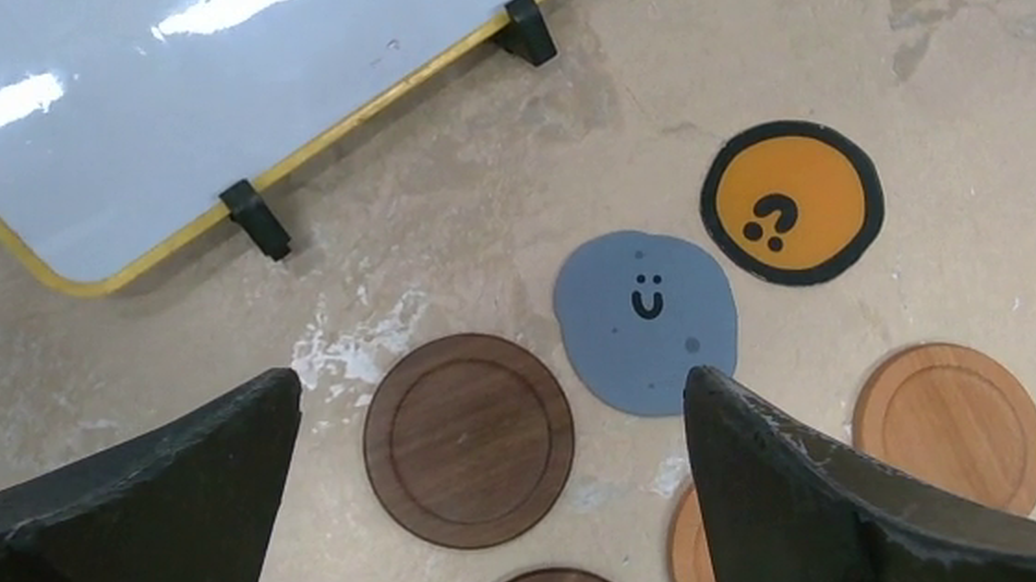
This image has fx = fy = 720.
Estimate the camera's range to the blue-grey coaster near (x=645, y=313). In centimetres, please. 32.9
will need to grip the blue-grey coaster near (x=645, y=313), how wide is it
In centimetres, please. 8.2
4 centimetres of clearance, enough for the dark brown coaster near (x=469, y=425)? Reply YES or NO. NO
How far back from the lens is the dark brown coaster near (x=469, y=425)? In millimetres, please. 309
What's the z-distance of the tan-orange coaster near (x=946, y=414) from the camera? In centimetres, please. 32.7
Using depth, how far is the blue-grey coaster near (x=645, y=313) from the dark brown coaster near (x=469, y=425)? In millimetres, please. 94
